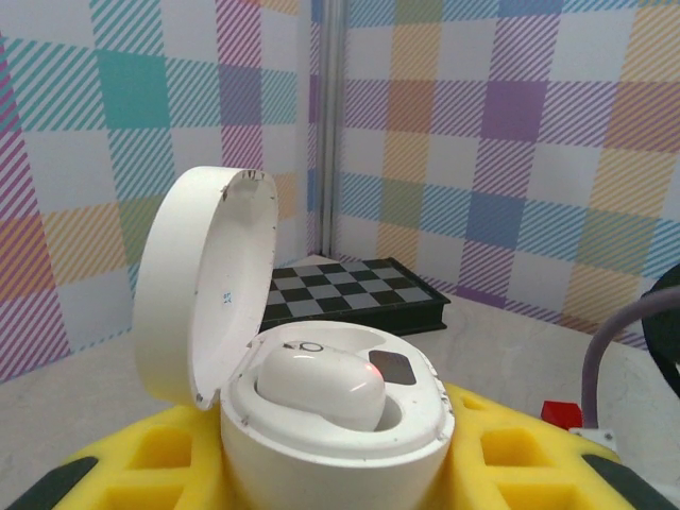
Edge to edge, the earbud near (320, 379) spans 1.0 centimeters.
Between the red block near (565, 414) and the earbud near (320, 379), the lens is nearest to the earbud.
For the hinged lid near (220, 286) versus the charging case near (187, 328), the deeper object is the hinged lid.
